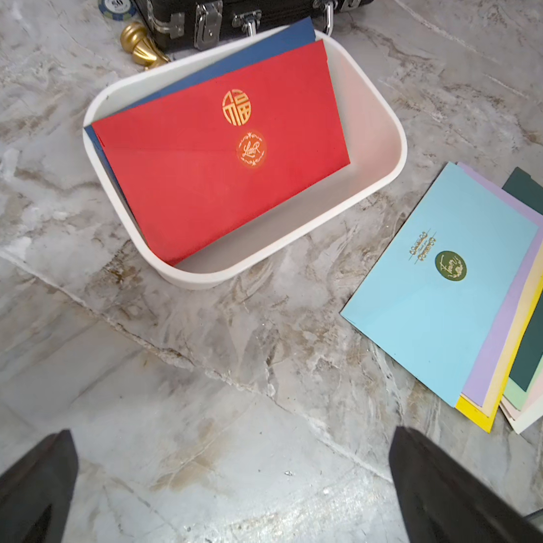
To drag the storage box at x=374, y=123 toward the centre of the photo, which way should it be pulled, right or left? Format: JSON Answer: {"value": "left"}
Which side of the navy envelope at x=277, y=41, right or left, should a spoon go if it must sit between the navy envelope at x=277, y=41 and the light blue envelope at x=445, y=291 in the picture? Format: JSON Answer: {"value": "right"}
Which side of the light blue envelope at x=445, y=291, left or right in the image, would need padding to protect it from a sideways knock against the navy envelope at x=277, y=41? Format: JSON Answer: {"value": "left"}
